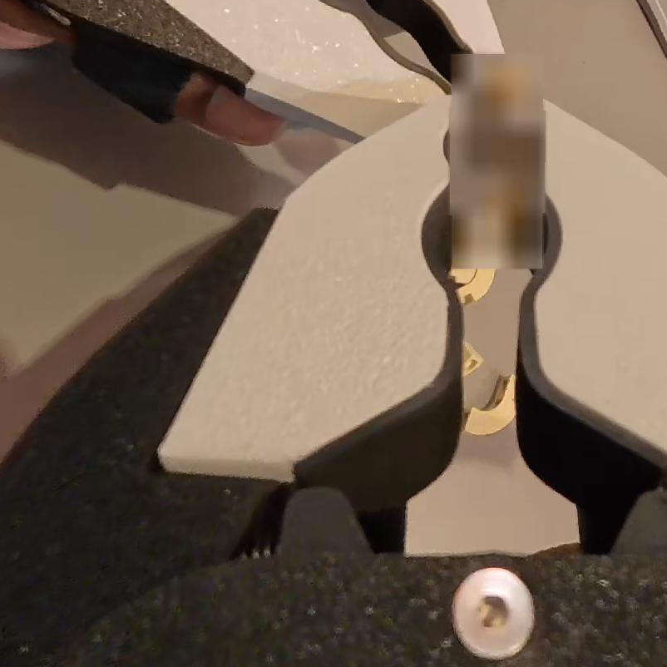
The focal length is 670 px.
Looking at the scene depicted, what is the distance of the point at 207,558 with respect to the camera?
67 mm

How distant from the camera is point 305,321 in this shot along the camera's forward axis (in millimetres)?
83

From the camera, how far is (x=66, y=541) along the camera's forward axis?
71 mm

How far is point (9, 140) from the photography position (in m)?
0.223

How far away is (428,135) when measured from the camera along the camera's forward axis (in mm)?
106

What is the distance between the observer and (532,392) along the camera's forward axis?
7.3cm

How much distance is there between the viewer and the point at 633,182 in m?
0.092

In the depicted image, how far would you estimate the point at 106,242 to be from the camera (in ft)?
0.739
